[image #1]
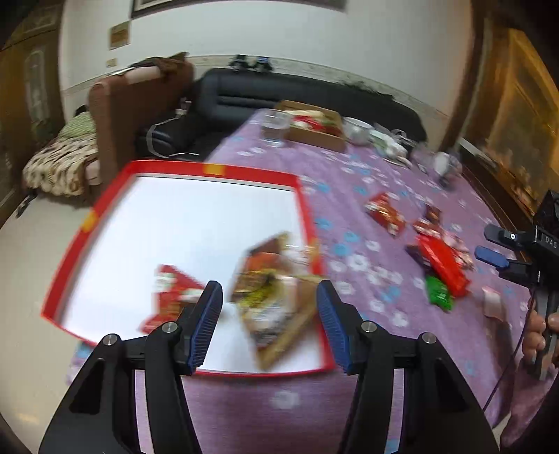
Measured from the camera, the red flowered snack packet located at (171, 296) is 140 mm away.
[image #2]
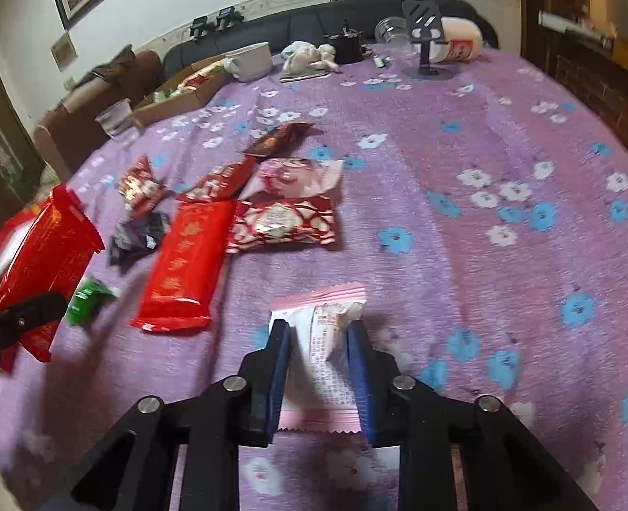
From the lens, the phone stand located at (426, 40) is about 309 mm away.
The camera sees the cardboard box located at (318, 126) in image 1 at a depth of 541 mm.
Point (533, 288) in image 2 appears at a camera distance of 126 mm.
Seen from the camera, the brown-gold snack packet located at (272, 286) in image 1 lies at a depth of 150 mm.
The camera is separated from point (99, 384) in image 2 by 138 mm.
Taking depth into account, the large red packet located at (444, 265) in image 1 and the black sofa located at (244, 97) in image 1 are 1510 mm apart.
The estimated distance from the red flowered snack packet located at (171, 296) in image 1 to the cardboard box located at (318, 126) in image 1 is 563 mm.
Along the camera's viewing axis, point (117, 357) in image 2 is 149 mm out.
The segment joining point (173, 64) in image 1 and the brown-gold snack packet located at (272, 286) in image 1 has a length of 1479 mm.
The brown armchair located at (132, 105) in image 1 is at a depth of 860 mm.
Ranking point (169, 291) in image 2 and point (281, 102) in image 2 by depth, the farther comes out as point (281, 102) in image 2.
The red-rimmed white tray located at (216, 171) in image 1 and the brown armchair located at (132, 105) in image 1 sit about 1066 mm from each other.
